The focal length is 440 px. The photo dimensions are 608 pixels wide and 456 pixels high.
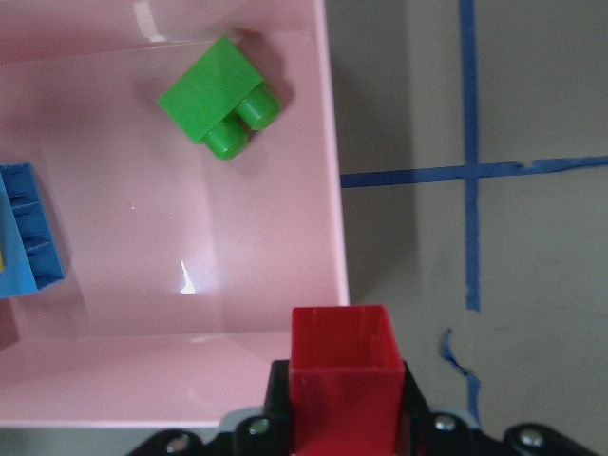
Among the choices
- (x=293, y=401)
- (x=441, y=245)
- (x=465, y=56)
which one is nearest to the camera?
(x=293, y=401)

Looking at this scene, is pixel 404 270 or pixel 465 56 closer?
pixel 465 56

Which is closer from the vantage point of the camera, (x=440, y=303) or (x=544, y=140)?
(x=544, y=140)

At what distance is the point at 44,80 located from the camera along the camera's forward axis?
0.324 meters

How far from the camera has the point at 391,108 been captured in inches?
12.05

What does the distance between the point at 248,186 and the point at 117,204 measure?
103 millimetres

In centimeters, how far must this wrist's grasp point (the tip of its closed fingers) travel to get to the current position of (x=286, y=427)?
4.1

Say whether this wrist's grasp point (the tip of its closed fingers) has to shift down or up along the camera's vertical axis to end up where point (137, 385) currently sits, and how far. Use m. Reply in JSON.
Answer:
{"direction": "down", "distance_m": 0.050}

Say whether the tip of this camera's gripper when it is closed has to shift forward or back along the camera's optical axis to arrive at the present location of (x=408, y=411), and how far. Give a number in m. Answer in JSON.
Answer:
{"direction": "back", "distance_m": 0.036}

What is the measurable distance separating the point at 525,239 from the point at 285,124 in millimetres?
190

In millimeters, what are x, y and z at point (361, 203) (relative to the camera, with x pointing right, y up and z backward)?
(40, 18, -321)

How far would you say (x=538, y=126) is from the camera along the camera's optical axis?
30.0 centimetres

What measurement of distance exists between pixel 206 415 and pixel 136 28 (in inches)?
9.57

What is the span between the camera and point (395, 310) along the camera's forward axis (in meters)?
0.335

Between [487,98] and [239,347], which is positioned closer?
[487,98]

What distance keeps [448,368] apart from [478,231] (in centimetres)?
10.9

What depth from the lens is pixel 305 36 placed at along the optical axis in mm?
300

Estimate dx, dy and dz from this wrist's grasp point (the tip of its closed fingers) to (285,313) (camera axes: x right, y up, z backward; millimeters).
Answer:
(-28, -9, -183)

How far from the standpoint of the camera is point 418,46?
0.296 metres

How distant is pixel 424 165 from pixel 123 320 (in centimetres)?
26.5

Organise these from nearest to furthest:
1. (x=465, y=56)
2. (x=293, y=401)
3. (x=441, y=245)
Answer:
(x=293, y=401)
(x=465, y=56)
(x=441, y=245)

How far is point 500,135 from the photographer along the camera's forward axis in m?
0.303

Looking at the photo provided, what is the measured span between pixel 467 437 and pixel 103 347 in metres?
0.323

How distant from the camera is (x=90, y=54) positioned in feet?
1.044

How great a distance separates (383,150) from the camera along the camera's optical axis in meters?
0.312

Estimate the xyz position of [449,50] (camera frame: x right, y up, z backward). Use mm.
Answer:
(96, 119, -295)

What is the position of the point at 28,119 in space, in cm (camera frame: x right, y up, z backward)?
(-20.9, 8.2, -33.1)
